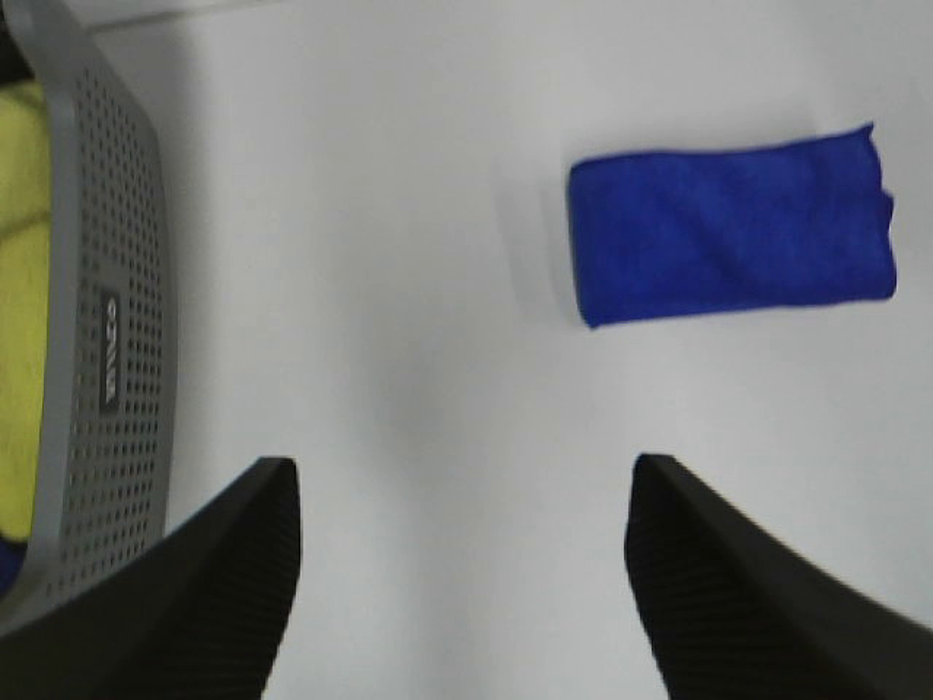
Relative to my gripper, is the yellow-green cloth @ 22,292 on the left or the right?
My answer: left.
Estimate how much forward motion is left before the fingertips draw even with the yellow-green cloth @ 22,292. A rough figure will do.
Estimated 191 mm.
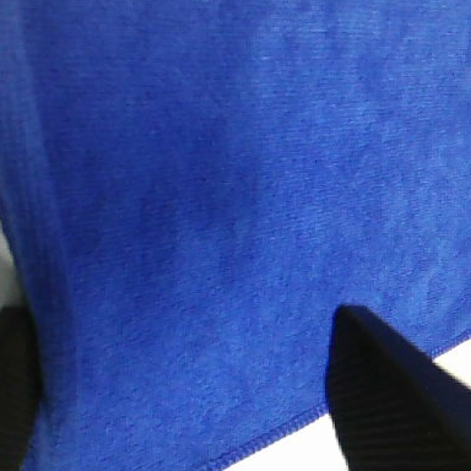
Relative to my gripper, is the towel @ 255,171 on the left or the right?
My answer: right.
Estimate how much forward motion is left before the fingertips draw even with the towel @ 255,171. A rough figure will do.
Estimated 39 mm.
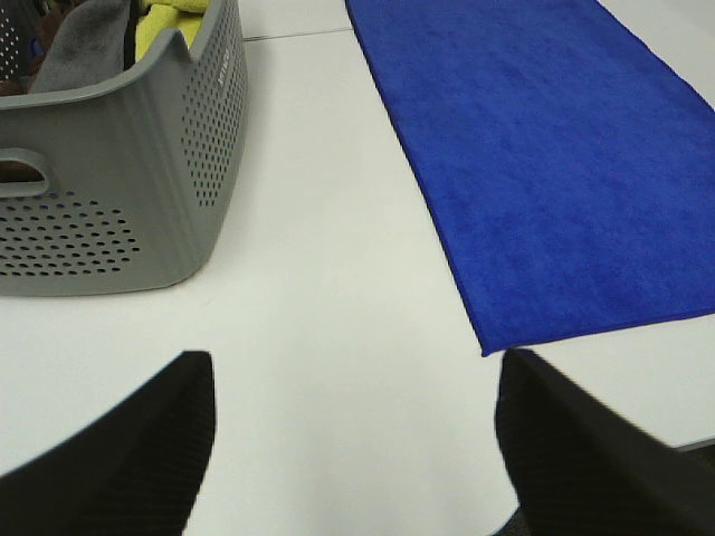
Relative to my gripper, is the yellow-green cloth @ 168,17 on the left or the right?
My answer: left.
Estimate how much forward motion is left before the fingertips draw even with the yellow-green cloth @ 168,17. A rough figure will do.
Estimated 399 mm.
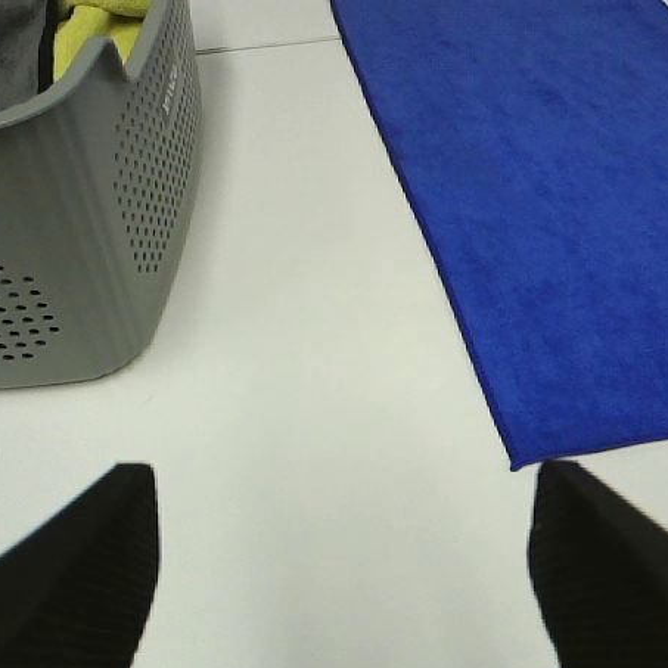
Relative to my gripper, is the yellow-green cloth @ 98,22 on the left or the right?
My answer: left.
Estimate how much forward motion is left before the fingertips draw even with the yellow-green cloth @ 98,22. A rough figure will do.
Estimated 401 mm.
